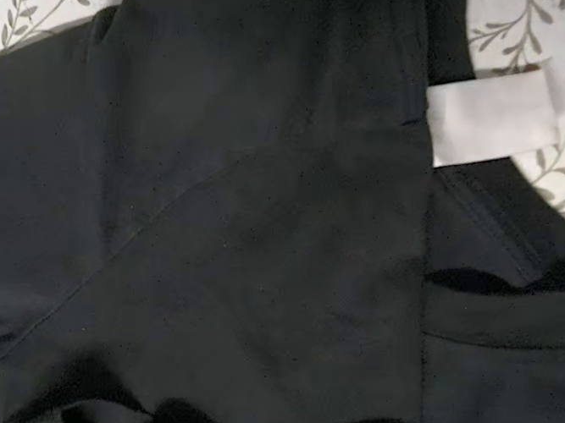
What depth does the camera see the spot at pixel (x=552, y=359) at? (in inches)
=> 9.3 inches.
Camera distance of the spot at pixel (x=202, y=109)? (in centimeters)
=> 26.0 centimeters.
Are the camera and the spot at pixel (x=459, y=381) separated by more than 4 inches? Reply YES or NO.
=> YES.
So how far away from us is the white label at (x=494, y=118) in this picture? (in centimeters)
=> 24.6 centimeters.
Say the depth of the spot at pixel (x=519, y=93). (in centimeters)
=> 24.3 centimeters.
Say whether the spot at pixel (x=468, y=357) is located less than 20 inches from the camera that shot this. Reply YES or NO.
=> YES.
